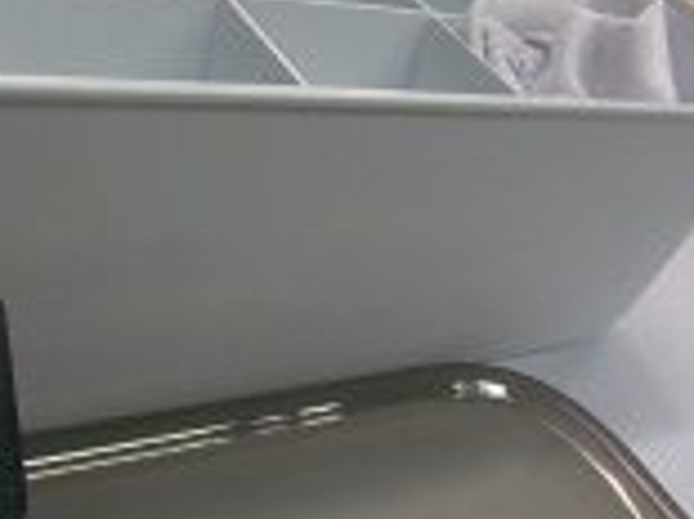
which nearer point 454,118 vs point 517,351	Point 454,118.
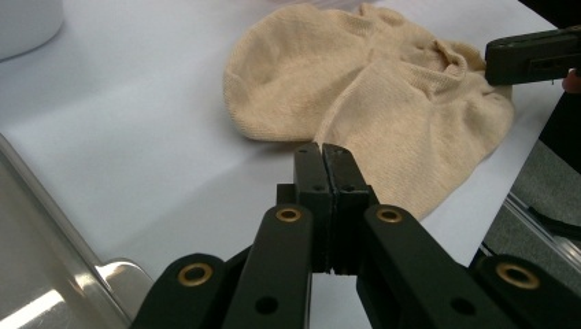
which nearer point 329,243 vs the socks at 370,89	Point 329,243.
